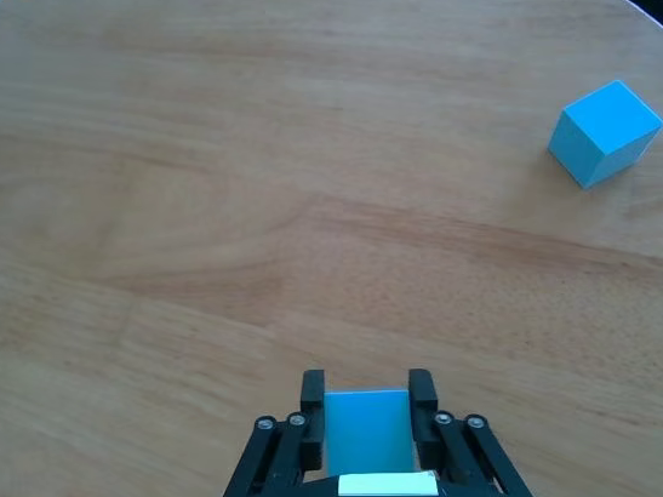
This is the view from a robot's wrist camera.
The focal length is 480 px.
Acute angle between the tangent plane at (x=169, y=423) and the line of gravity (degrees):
90 deg
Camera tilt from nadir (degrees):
26 deg
